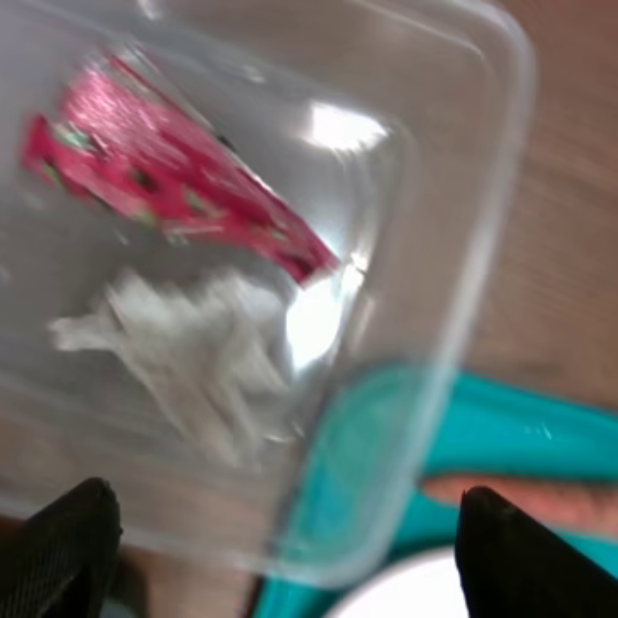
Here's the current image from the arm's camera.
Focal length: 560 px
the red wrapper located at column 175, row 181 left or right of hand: left
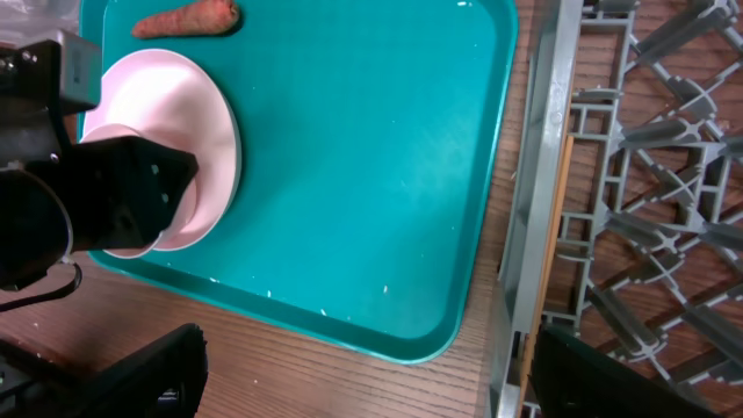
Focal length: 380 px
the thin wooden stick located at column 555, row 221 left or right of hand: right
